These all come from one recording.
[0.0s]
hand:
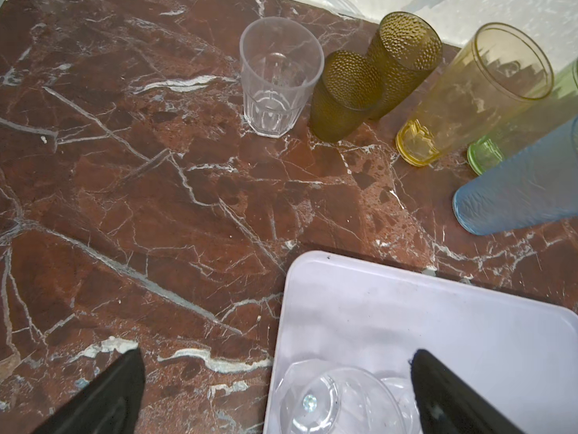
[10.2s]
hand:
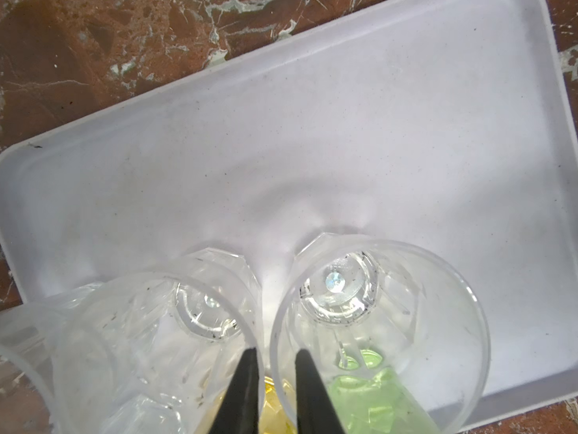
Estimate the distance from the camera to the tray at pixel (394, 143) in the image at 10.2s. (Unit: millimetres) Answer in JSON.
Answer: {"result_mm": 185}
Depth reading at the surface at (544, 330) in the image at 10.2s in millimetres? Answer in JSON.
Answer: {"result_mm": 196}
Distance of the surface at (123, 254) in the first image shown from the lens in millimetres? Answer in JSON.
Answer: {"result_mm": 258}
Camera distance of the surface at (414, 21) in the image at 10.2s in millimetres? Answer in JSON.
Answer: {"result_mm": 177}
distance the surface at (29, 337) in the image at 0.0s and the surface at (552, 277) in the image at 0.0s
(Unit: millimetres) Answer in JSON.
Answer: {"result_mm": 592}
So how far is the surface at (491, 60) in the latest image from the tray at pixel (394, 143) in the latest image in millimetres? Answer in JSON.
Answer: {"result_mm": 80}
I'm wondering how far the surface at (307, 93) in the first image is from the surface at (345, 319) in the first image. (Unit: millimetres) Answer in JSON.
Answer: {"result_mm": 220}
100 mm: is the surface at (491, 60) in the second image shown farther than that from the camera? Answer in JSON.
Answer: {"result": true}
